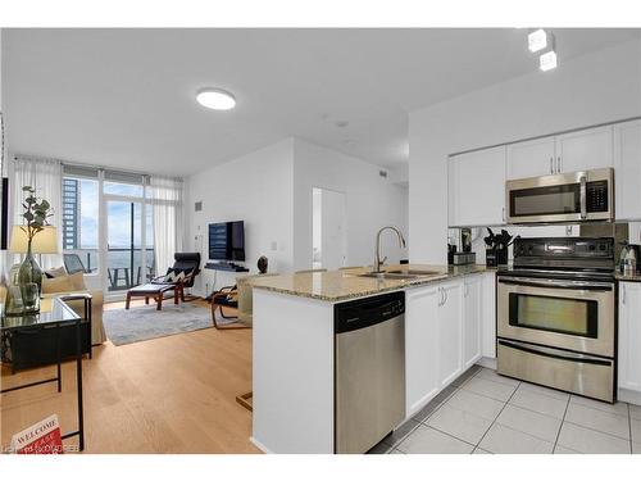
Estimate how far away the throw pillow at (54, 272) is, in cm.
413.7
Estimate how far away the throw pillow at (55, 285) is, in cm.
353.3
